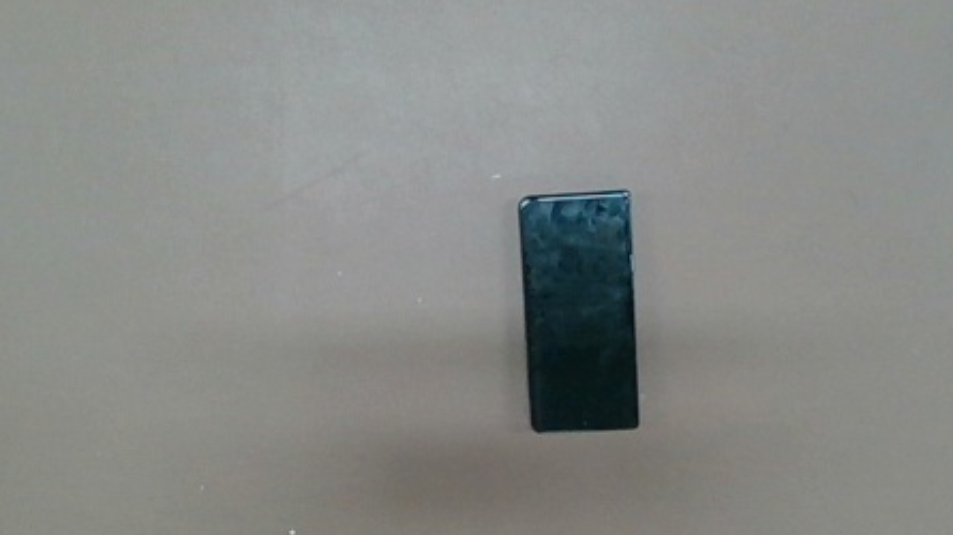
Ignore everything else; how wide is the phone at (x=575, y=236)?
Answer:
~6.9 cm
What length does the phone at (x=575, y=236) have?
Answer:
~15.6 cm
